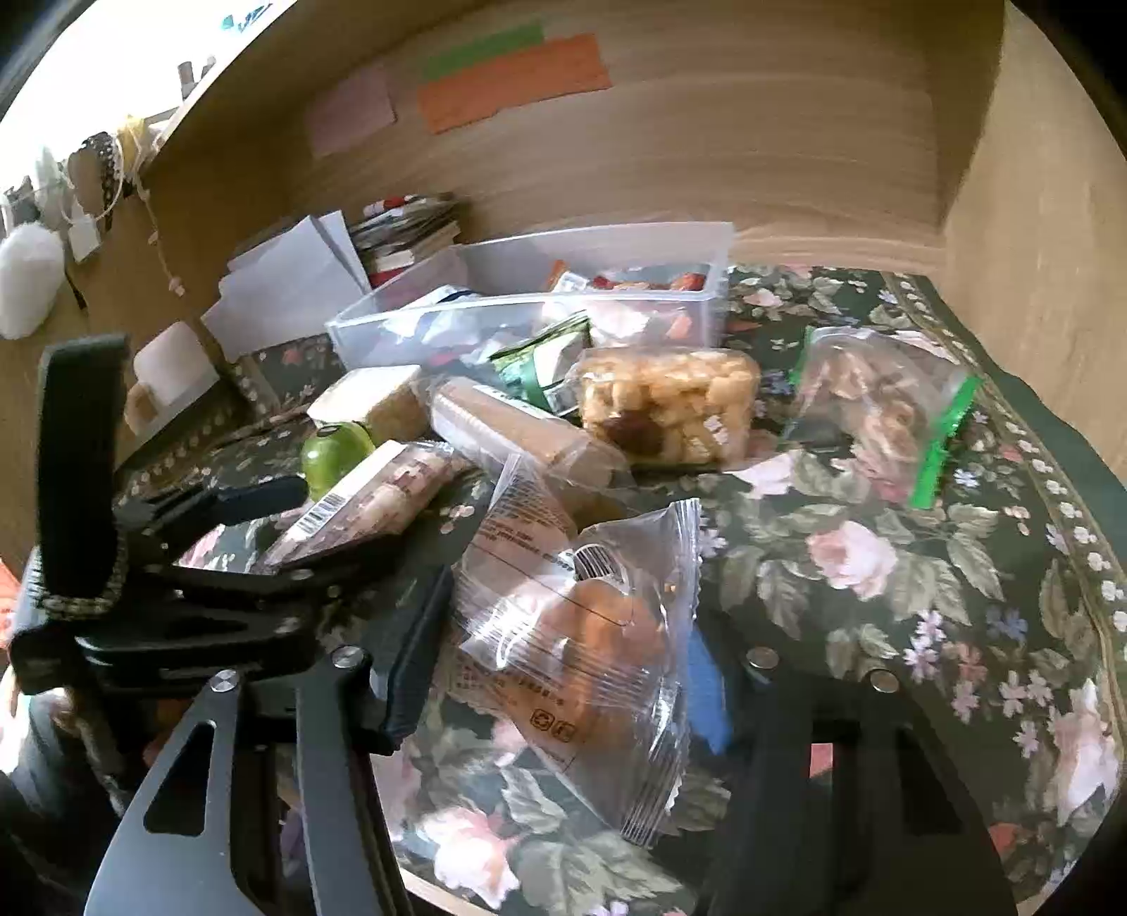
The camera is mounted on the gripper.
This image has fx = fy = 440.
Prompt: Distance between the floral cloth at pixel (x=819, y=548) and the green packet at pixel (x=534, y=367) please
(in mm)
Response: About 145 millimetres

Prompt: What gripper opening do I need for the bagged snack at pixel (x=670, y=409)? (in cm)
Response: About 5.0 centimetres

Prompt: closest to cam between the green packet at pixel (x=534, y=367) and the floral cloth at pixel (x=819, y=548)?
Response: The floral cloth

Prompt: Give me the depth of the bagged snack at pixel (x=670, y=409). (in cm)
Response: About 16.7 centimetres

